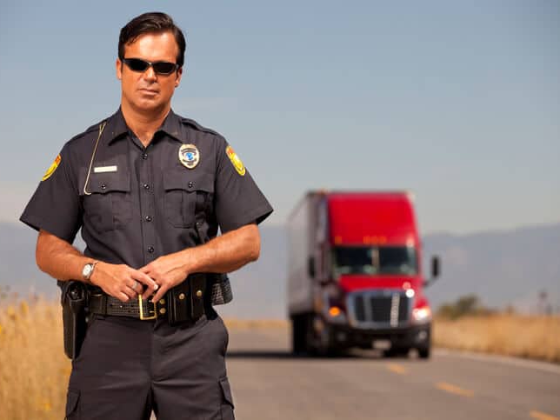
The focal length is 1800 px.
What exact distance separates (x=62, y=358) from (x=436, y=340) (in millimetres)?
34920

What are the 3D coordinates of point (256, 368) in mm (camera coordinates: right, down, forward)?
(-427, 2824, 32200)

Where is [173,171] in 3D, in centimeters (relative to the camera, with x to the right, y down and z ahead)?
(-36, -13, 615)

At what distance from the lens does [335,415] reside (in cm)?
1952

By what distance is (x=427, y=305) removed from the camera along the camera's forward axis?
126ft

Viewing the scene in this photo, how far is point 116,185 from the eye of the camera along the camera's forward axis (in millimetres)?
6073

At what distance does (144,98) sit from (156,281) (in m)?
0.68

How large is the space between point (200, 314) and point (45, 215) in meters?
0.63

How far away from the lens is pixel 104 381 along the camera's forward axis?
5944 mm

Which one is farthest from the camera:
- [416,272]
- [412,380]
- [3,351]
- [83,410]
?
[416,272]

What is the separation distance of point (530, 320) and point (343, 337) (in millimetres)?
12678

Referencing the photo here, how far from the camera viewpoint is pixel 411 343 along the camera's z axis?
123 ft

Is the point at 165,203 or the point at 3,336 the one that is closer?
the point at 165,203

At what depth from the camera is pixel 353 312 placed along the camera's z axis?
124 ft

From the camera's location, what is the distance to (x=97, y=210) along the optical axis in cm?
609

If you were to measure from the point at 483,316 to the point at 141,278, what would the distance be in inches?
2483

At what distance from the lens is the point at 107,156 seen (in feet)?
20.4

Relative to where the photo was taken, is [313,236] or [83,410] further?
[313,236]

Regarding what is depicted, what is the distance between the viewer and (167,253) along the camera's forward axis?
19.8ft

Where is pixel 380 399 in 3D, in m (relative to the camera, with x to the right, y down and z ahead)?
(1.25, 2.35, 22.41)

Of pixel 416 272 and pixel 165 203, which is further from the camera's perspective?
pixel 416 272

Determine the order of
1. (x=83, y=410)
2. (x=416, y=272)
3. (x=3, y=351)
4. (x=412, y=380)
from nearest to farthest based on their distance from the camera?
(x=83, y=410), (x=3, y=351), (x=412, y=380), (x=416, y=272)

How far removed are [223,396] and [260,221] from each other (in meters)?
0.65
